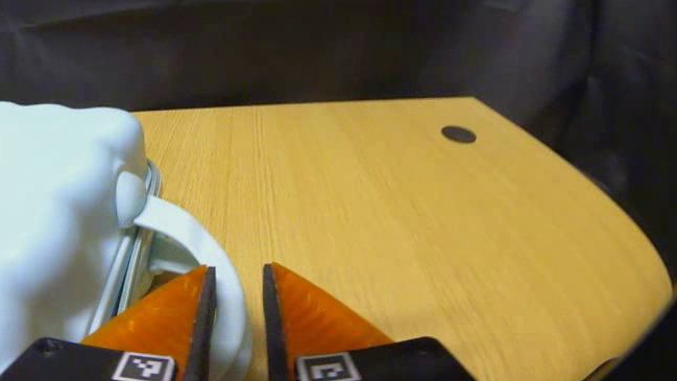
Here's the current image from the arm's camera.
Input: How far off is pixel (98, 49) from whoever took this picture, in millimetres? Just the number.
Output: 343
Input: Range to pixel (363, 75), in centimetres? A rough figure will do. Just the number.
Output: 50
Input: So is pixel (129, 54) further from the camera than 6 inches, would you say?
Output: Yep
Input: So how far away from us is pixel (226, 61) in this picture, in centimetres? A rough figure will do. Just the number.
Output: 42
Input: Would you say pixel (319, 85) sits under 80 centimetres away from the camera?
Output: Yep
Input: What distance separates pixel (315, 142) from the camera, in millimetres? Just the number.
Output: 393
